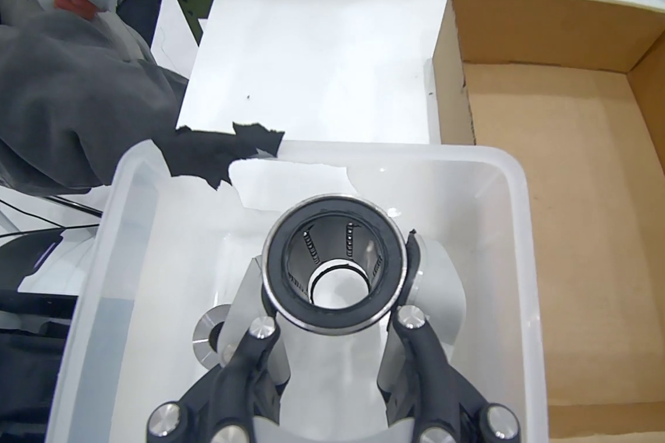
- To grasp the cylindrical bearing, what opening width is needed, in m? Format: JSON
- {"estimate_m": 0.053}
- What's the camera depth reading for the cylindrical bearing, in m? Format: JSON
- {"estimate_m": 0.098}
